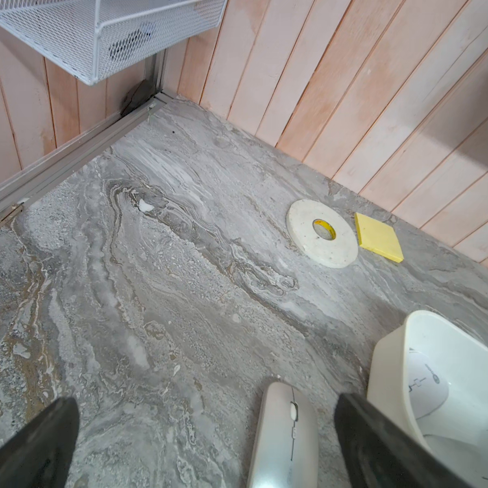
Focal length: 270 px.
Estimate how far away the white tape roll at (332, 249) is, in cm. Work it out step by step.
Actual size ~ 12.1 cm
Edges: (292, 204), (350, 262)
Size in pixels = sqrt((350 - 292)**2 + (262 - 204)**2) = 82 px
Distance from the camera = focal length * actual size / size in pixels = 270 * 12.1 / 82 = 39.8 cm
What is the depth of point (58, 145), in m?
0.44
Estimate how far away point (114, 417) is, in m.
0.22
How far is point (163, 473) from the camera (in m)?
0.21
